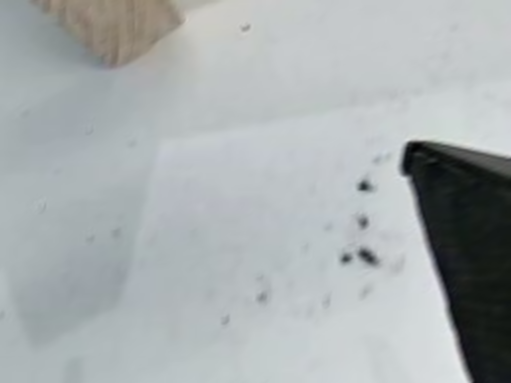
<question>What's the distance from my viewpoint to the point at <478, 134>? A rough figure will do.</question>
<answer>roughly 154 millimeters</answer>
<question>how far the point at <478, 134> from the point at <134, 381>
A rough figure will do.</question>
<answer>roughly 103 millimeters</answer>
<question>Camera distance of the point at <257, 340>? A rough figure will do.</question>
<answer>roughly 149 millimeters</answer>
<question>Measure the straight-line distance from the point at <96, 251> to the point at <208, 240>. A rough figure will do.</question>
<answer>roughly 29 millimeters</answer>
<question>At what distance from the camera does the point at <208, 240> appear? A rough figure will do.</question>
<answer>roughly 152 millimeters</answer>
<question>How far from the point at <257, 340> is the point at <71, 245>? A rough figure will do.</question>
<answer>roughly 52 millimeters</answer>
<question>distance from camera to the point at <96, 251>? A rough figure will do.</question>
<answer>roughly 153 millimeters</answer>
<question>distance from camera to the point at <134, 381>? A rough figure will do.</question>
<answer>roughly 149 millimeters</answer>
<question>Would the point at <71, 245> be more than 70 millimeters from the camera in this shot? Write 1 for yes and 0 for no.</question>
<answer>1</answer>
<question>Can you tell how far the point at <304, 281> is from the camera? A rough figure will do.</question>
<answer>roughly 151 millimeters</answer>
